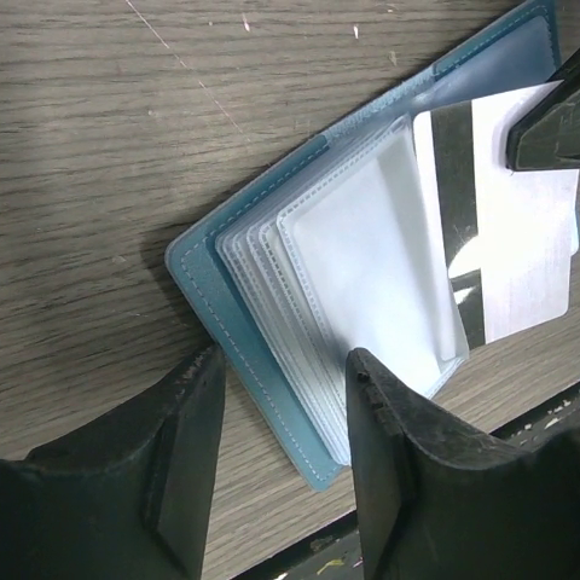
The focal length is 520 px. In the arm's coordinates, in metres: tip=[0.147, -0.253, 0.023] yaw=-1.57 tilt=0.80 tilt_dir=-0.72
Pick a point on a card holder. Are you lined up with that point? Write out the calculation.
Card holder: at (506, 59)
Spot straight below the gripper: (281, 355)
Offset right in the picture ≈ 0.086 m
Offset up in the picture ≈ 0.084 m
Picture right, in the arm's axes = (cos(yaw), sin(yaw)) = (cos(-1.57), sin(-1.57)) = (0.001, -1.000)
Picture up, in the arm's axes = (-sin(yaw), cos(yaw)) = (1.000, 0.001)
Move = offset right * picture right + offset up * picture up = 0.086 * (0.001, -1.000) + 0.084 * (1.000, 0.001) = (0.084, -0.086) m
Target = tip + move = (0.147, -0.253) + (0.084, -0.086) = (0.231, -0.339) m
Length of the move = sqrt(0.084^2 + (-0.086)^2) = 0.120 m
Lined up (within 0.02 m)? 0.120 >= 0.02, so no
